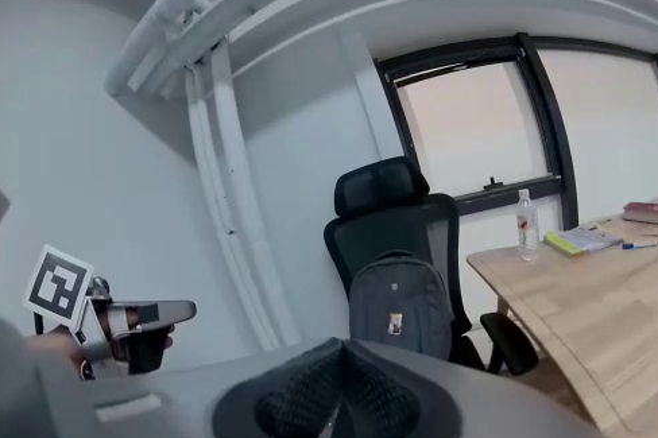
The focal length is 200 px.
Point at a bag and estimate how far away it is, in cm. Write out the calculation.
Pixel: (401, 301)
Opposite edges: (349, 289), (450, 313)
Size in the image = √((450 - 349)² + (313 - 289)²) = 104 px
Real size ≈ 35.5 cm
Distance from the camera = focal length · real size / size in the image = 200 · 35.5 / 104 = 68.3 cm
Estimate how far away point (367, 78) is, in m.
0.74
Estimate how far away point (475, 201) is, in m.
0.98
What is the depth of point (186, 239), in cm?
95.8
